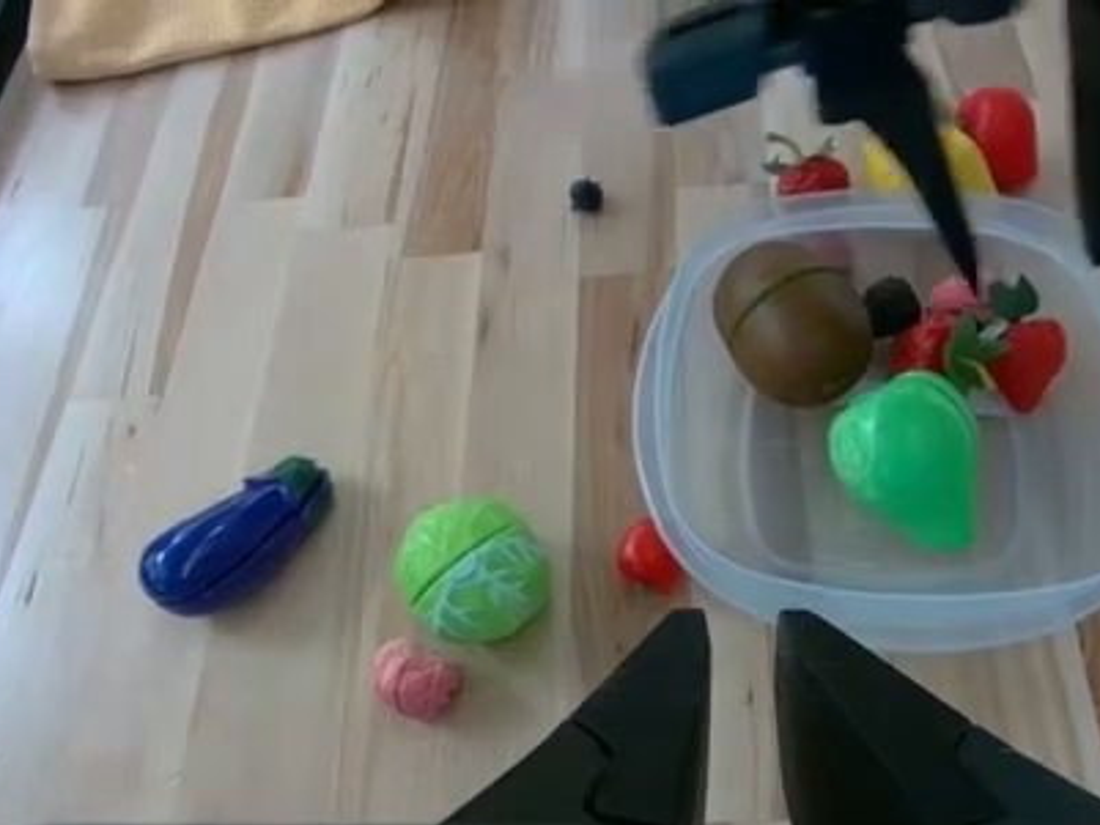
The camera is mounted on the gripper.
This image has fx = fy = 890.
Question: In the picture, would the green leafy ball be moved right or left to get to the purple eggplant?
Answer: left

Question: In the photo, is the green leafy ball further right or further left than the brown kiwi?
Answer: left

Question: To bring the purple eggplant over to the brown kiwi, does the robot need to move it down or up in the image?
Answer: up

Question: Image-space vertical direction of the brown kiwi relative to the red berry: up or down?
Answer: up

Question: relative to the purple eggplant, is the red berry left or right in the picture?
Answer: right

